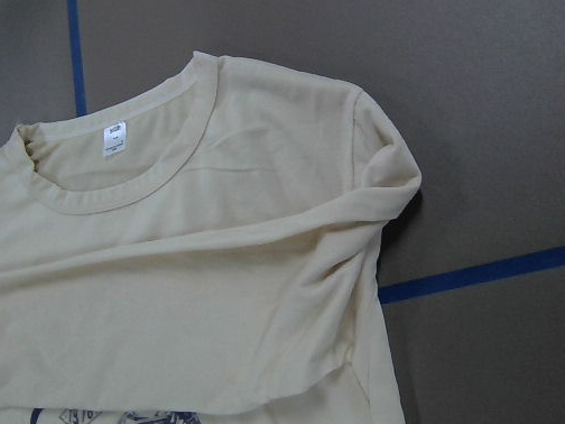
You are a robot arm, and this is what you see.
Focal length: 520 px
What depth does the camera see point (146, 202) at?
[A] 240 mm
[B] 381 mm
B
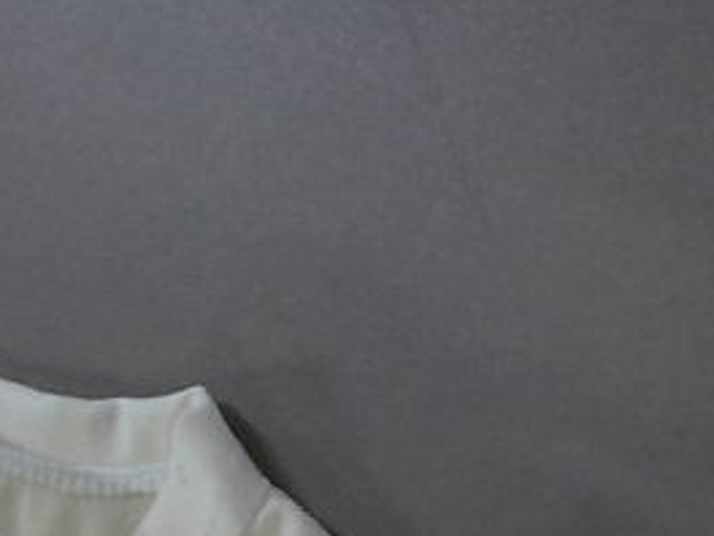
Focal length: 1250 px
What depth does the camera see point (617, 383) at?
[A] 125 mm
[B] 181 mm
[C] 60 mm
[D] 87 mm
B
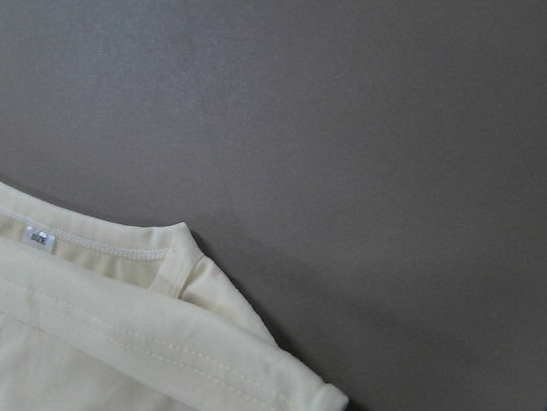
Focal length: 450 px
What depth does the camera see point (42, 258) at?
[A] 115 mm
[B] 872 mm
[C] 444 mm
[D] 226 mm
D
